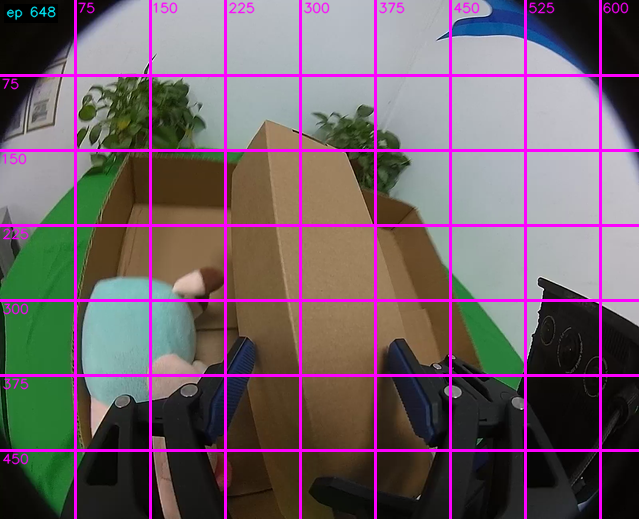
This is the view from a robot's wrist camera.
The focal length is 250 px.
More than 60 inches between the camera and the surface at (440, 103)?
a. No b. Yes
a. No
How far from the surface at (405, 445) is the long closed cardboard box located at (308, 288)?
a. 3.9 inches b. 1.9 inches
a. 3.9 inches
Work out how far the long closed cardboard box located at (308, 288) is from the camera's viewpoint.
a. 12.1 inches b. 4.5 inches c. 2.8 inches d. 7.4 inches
b. 4.5 inches
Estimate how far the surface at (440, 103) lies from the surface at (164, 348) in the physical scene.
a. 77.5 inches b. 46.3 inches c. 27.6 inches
b. 46.3 inches
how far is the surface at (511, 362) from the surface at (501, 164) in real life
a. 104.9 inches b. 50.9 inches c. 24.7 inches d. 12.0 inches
c. 24.7 inches
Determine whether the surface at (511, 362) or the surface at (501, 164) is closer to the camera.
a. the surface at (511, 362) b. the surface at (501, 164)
a. the surface at (511, 362)
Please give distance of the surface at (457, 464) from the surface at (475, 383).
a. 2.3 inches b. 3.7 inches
a. 2.3 inches
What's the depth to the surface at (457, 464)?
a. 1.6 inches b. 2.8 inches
a. 1.6 inches
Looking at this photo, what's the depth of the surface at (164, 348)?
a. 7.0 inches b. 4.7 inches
b. 4.7 inches
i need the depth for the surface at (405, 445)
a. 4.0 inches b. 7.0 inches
a. 4.0 inches
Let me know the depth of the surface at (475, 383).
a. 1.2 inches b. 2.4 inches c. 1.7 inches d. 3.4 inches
d. 3.4 inches
